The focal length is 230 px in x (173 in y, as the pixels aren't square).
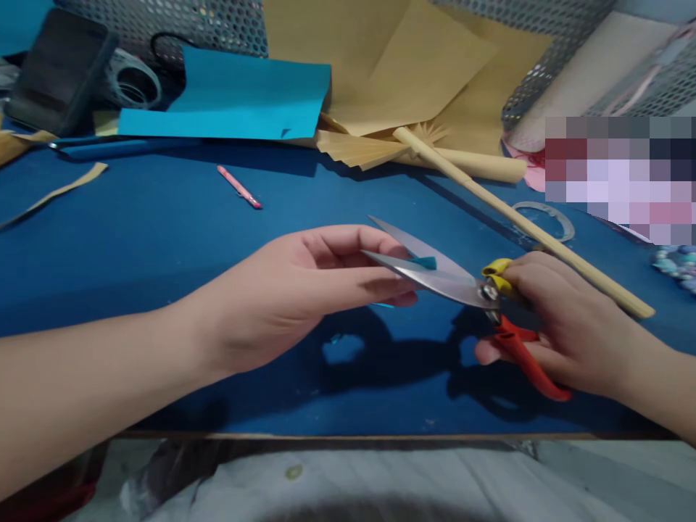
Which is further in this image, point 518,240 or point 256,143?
point 256,143

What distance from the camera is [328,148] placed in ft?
0.93

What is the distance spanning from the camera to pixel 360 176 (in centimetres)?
29.9

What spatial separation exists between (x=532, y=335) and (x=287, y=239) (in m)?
0.17

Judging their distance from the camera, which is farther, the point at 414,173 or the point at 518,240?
the point at 414,173

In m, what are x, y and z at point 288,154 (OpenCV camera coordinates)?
(-0.078, -0.184, 0.304)

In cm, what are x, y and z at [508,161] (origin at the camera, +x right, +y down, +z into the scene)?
(22.4, -18.3, 30.9)

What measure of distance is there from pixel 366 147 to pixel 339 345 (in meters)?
0.30

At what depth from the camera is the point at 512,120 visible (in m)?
0.42

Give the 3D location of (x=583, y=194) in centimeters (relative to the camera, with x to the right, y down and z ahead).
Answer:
(31.4, -11.7, 28.9)

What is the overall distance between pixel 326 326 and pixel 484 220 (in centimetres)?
25.3

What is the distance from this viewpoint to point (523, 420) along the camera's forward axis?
158mm

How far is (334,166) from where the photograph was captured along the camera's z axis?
30.1 cm

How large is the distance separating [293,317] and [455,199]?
0.29 m

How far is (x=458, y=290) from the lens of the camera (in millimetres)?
105

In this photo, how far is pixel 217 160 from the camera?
281mm

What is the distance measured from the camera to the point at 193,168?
26.8 centimetres

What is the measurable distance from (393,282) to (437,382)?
14.0 centimetres

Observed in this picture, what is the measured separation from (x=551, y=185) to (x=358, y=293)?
384 millimetres

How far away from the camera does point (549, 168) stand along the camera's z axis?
304mm
